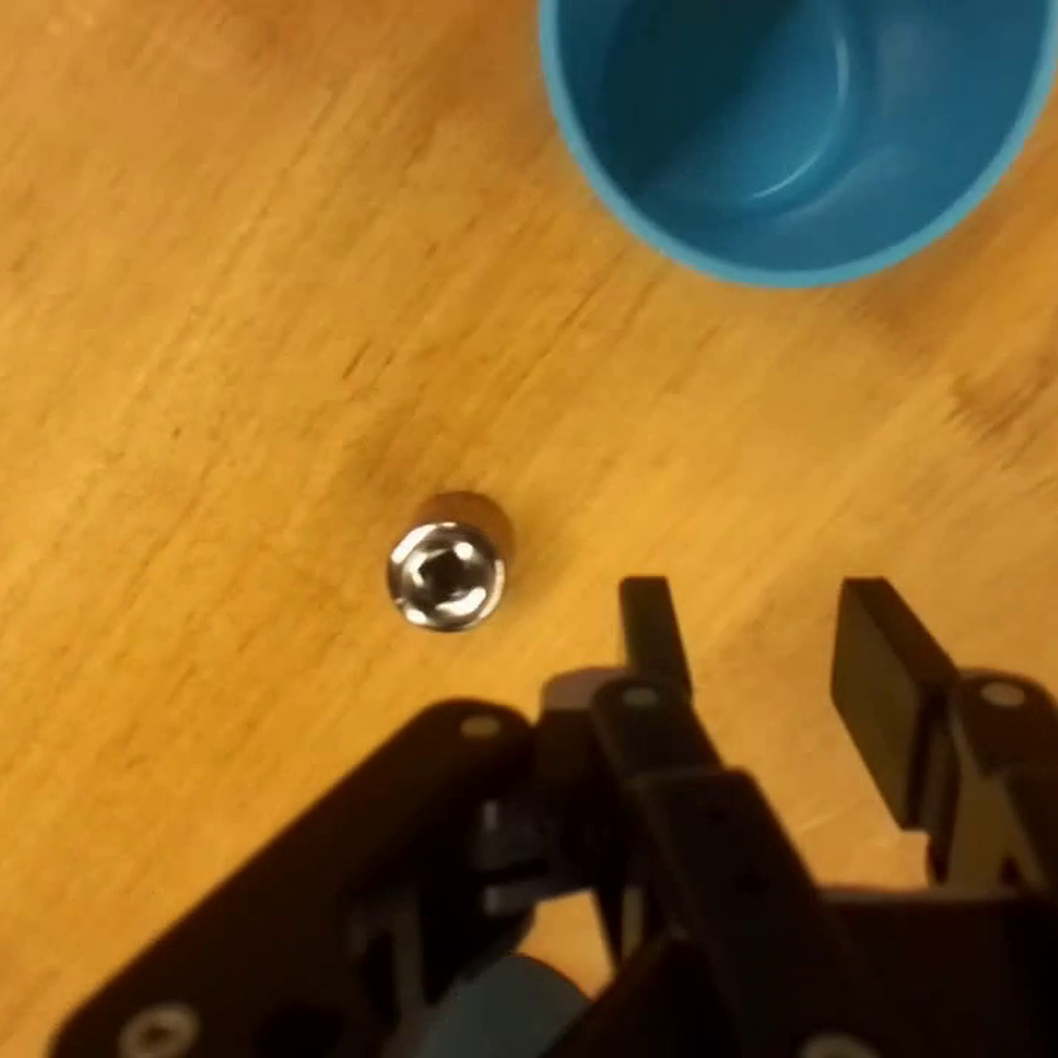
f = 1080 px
Is the cylindrical metal socket's width bigger than 1.5 cm? Return a boolean.
true
Determine the distance from the light blue cup at 795,130 to the cylindrical metal socket at 450,560.
Around 12.1 cm.
Estimate depth: the light blue cup.
Somewhere near 23.6 cm.
Distance of the cylindrical metal socket from the lens?
Around 24.0 cm.
